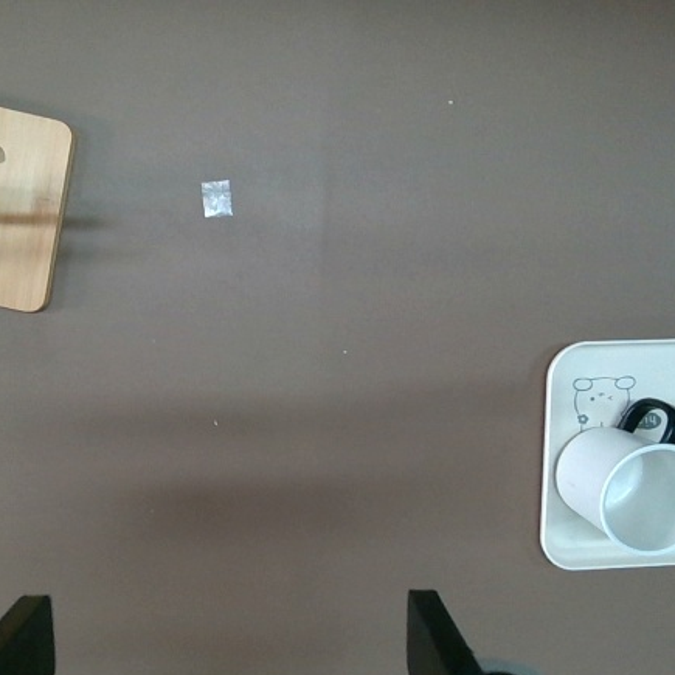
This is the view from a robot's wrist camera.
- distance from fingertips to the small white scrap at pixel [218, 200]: 16.1 inches
